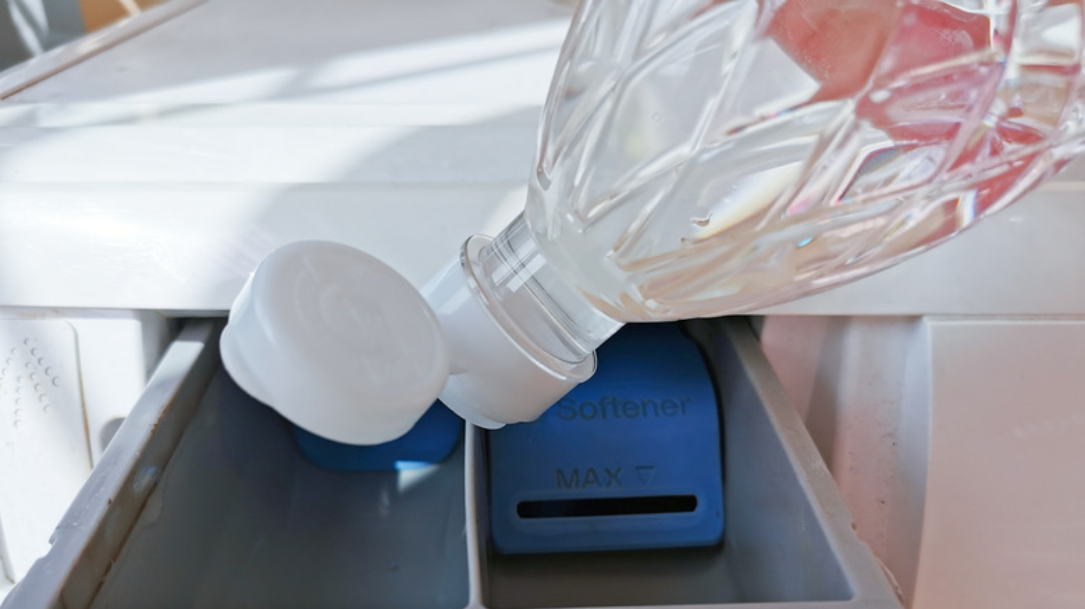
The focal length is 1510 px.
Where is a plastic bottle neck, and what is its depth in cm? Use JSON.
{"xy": [536, 298], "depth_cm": 30.0}
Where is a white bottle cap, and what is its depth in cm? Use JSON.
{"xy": [335, 342], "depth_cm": 27.1}
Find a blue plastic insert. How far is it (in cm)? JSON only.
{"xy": [615, 455], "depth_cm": 38.4}
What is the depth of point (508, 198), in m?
0.342
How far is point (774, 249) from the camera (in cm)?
30.8
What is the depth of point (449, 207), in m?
0.342
